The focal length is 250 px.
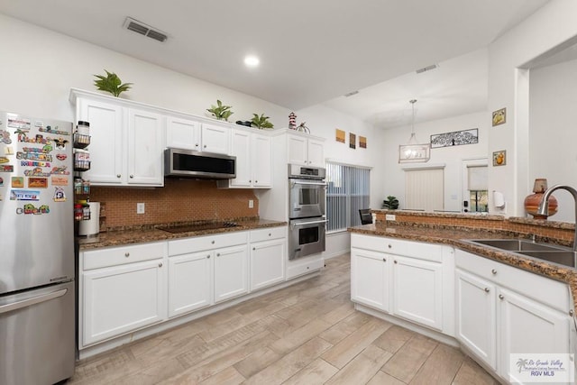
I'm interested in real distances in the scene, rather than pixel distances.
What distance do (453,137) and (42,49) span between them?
696 centimetres

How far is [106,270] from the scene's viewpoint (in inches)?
80.0

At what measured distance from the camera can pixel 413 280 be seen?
2281mm

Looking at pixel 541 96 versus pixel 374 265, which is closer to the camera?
pixel 374 265

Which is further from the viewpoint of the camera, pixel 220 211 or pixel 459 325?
pixel 220 211

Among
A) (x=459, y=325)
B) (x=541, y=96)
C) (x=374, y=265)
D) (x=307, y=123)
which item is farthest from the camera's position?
(x=307, y=123)

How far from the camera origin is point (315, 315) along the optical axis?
8.85 feet

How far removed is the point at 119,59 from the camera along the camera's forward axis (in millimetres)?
2699

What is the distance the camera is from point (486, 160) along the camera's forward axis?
521 cm

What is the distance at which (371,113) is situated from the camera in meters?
5.50

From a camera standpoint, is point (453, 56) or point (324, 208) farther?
point (324, 208)

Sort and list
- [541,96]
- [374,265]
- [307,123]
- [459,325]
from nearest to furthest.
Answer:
[459,325] < [374,265] < [541,96] < [307,123]

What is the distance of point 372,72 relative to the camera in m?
3.15

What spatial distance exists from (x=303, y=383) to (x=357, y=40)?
3.01 meters

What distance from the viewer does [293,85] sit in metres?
3.51

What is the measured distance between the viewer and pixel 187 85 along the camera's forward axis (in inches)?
126

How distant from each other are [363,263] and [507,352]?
49.8 inches

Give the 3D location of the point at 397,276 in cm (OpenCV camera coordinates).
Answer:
(104, 80, 238)

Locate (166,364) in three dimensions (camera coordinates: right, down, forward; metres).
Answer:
(-0.94, 1.33, 1.91)

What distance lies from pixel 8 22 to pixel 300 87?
2.96 m

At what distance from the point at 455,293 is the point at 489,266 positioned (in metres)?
0.47

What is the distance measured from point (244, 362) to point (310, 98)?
358cm

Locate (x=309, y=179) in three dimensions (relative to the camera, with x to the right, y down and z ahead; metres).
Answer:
(0.33, -0.19, 3.83)
